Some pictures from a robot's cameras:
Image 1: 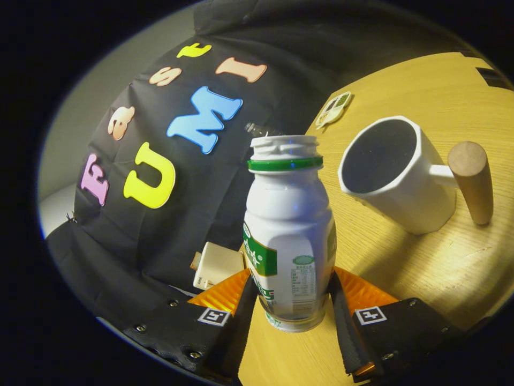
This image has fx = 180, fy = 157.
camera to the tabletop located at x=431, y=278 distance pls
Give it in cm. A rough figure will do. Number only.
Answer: 7
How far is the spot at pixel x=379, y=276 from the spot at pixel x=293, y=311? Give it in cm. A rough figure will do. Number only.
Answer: 11
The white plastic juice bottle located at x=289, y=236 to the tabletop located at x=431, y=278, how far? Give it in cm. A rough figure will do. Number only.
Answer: 14
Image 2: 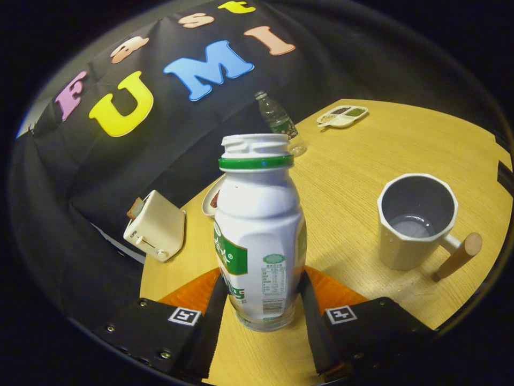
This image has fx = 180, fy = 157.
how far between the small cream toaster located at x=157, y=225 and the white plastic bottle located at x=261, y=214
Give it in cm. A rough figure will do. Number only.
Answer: 42
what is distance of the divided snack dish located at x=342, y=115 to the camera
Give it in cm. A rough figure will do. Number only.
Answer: 48
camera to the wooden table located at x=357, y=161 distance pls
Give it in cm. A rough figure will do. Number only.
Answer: 32
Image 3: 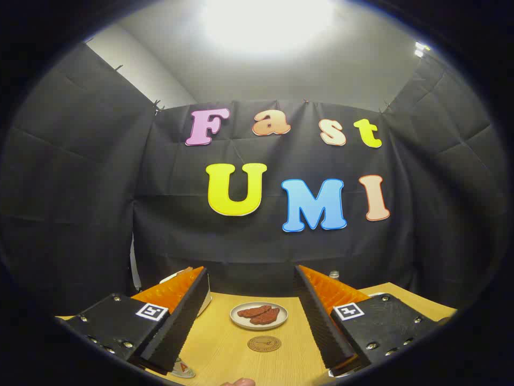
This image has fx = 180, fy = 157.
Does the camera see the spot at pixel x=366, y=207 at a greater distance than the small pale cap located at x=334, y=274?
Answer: Yes
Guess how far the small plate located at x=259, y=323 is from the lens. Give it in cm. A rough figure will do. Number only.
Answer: 40
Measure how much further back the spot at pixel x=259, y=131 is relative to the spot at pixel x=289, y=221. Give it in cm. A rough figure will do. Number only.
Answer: 12
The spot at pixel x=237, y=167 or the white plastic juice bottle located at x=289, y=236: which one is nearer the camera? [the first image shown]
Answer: white plastic juice bottle located at x=289, y=236
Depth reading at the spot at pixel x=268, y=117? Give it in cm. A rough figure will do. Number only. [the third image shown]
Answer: 92
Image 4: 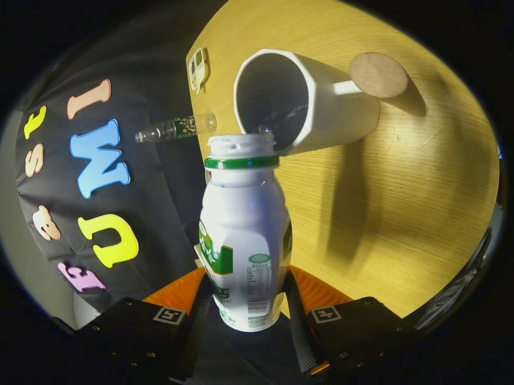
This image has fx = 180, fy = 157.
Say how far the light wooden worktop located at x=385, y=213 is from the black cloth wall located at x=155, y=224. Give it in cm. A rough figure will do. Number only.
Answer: 82
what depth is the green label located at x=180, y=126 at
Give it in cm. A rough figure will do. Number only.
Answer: 39
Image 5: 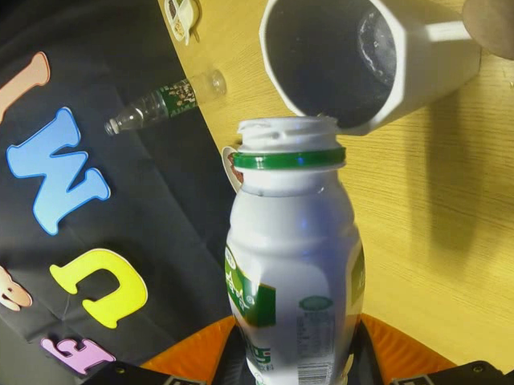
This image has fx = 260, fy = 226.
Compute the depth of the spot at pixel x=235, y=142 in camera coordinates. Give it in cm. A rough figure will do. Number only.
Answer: 56
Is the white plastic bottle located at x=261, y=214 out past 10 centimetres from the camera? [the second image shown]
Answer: No
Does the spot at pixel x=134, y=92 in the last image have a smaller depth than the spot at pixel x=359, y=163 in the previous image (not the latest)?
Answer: No
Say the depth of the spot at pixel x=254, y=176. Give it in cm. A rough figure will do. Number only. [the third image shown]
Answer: 83
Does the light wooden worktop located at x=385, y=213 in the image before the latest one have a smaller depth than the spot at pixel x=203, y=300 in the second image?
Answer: No
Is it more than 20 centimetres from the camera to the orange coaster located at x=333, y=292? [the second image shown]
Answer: No
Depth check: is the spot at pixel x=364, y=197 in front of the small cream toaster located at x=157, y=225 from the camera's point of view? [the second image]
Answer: Yes
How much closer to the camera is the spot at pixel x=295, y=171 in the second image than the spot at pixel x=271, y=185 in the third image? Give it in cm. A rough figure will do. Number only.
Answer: 41
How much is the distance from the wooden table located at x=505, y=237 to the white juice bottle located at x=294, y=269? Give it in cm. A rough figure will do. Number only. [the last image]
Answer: 18
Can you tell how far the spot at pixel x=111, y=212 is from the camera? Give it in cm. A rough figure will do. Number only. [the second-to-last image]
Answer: 58
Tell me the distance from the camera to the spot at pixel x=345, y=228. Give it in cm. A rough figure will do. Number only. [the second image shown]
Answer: 23
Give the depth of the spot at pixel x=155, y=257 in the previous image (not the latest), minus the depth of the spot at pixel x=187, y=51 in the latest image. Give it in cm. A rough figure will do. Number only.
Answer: 22
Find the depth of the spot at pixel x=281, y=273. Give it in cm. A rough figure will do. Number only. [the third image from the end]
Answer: 72
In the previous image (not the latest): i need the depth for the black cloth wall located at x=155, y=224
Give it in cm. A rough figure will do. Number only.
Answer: 69
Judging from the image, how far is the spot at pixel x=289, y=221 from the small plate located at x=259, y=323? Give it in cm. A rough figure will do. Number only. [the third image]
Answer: 52
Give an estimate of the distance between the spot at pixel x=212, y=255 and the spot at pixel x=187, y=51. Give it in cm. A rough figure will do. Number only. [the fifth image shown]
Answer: 67
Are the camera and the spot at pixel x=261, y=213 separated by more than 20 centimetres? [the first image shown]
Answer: No
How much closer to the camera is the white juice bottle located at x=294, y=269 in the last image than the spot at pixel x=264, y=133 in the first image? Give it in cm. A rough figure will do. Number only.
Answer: 37
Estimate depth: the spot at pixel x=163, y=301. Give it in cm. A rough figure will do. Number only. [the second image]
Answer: 8
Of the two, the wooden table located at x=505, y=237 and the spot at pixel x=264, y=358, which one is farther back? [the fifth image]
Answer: wooden table located at x=505, y=237
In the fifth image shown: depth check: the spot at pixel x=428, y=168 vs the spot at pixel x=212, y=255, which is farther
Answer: spot at pixel x=212, y=255
